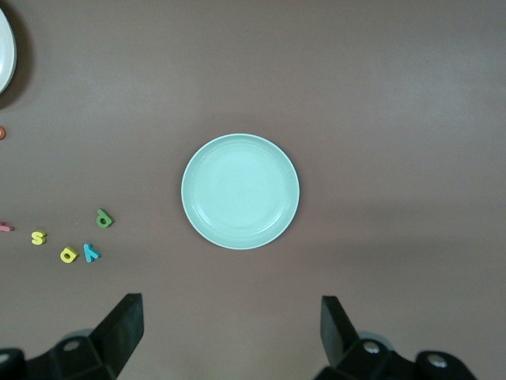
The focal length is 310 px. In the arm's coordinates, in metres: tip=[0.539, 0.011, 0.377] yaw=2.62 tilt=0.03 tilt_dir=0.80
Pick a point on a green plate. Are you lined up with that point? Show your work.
Green plate: pixel (239, 191)
Going straight down, the gripper lands at: (248, 195)
Offset right in the picture ≈ -0.016 m
Offset up in the picture ≈ 0.006 m
Picture right, in the arm's axes = (cos(yaw), sin(yaw)) = (cos(2.62), sin(2.62)) = (-0.867, 0.498)
Picture up, in the arm's axes = (-sin(yaw), cos(yaw)) = (-0.498, -0.867)
Move = offset right × picture right + offset up × picture up = -0.016 × (-0.867, 0.498) + 0.006 × (-0.498, -0.867) = (0.011, -0.013) m
New position = tip + move = (0.539, 0.011) + (0.011, -0.013) = (0.550, -0.002) m
Length of the move = √(0.011² + (-0.013)²) = 0.017 m
Lined up (within 0.02 m)? 0.017 < 0.02, so yes
